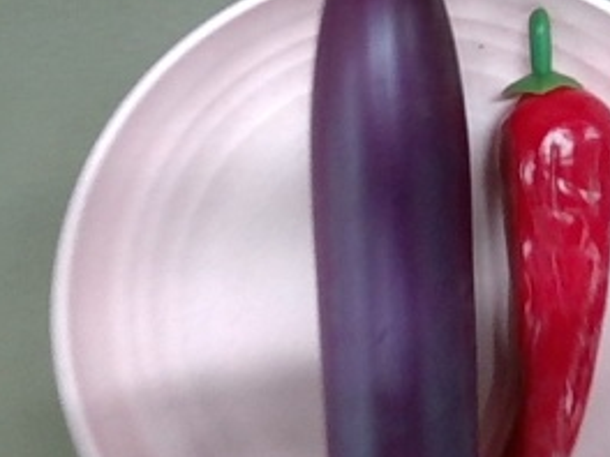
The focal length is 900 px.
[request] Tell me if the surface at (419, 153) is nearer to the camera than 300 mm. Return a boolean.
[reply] true
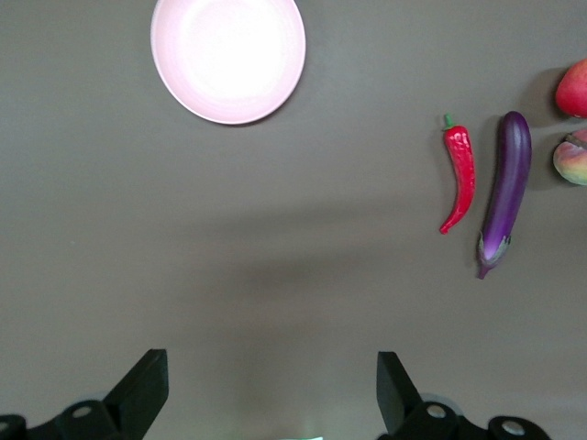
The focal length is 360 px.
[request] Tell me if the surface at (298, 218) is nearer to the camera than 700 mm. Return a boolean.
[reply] true
